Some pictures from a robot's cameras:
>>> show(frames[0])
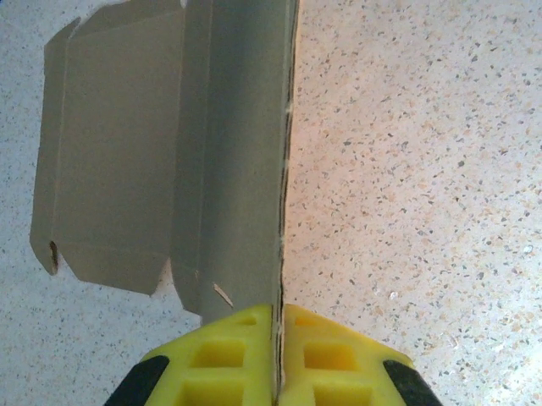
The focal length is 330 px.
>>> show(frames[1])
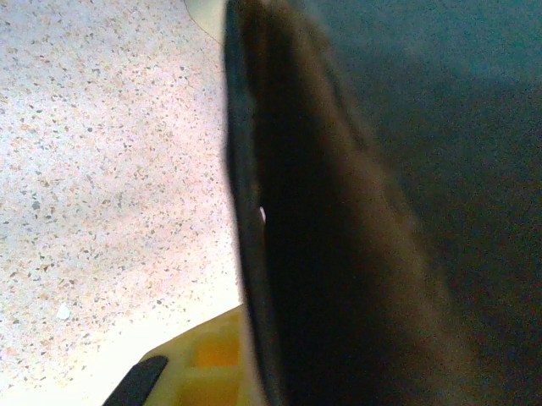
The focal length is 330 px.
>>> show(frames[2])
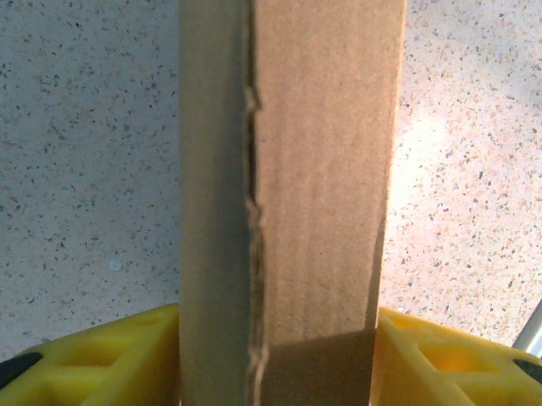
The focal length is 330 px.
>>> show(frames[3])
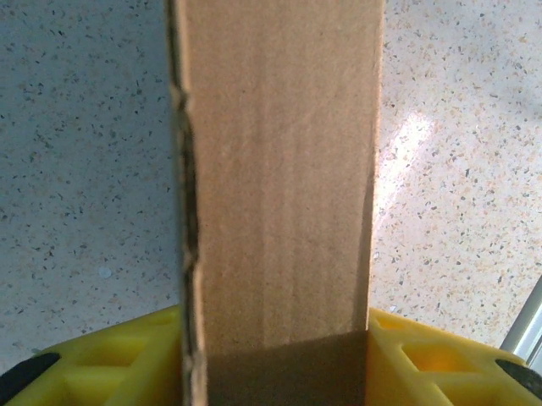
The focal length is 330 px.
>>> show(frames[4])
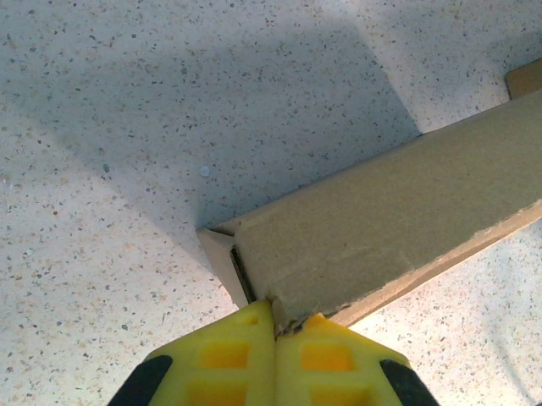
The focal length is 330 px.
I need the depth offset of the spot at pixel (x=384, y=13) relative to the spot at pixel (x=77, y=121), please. The spot at pixel (x=384, y=13) is farther by 0.06 m.
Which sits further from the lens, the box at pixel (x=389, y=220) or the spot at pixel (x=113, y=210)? The spot at pixel (x=113, y=210) is further.
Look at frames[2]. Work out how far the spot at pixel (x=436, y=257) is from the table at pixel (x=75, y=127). That's roughly 0.24 m.
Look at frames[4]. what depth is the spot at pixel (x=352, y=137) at About 0.26 m.
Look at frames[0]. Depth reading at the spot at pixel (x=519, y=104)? Looks like 0.20 m.
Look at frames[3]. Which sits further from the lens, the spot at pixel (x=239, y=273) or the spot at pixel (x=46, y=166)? My answer is the spot at pixel (x=46, y=166).
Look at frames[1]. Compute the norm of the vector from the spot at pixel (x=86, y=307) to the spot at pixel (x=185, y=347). Estimated: 0.19 m.
